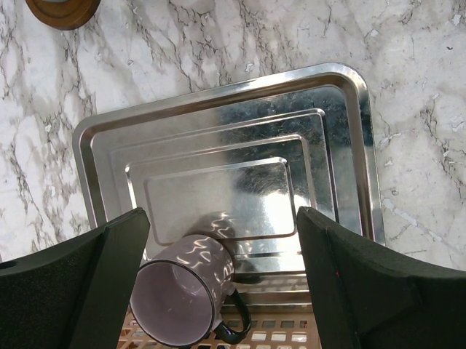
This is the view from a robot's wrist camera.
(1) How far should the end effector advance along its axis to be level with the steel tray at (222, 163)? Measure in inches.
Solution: Roughly 5.5 inches ahead of the tips.
